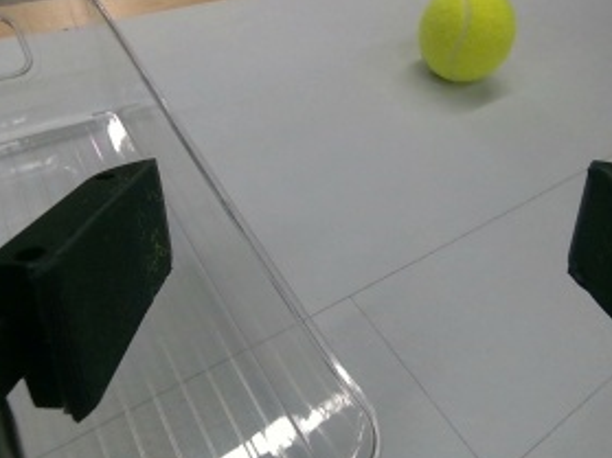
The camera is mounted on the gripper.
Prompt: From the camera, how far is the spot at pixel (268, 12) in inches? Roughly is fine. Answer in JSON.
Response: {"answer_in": 15}

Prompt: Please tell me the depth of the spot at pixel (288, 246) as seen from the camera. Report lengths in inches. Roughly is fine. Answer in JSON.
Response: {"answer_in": 9}

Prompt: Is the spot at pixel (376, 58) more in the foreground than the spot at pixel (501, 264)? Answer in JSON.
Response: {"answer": false}

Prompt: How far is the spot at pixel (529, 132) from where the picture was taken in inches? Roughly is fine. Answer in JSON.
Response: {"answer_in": 12}

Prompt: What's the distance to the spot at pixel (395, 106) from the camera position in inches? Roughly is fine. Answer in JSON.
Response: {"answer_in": 12}

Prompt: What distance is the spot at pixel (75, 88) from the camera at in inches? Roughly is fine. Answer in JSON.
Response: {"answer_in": 12}

